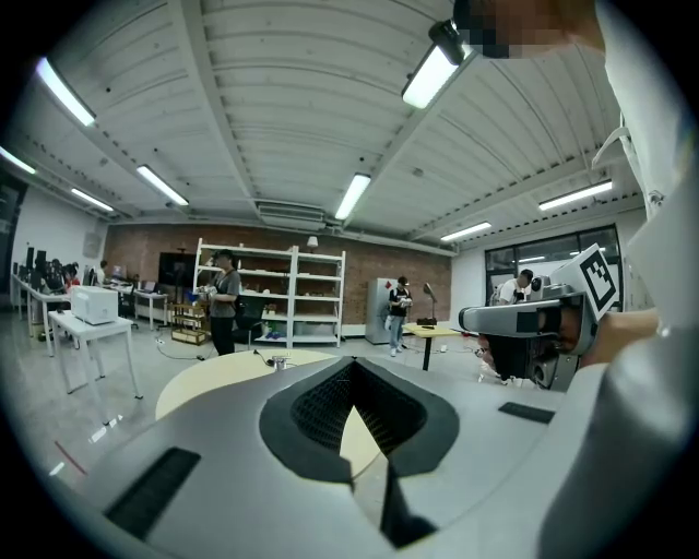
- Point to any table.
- <218, 378>
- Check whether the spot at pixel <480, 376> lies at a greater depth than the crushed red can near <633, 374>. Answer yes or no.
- Not found
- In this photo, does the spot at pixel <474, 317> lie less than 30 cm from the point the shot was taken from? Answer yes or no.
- Yes
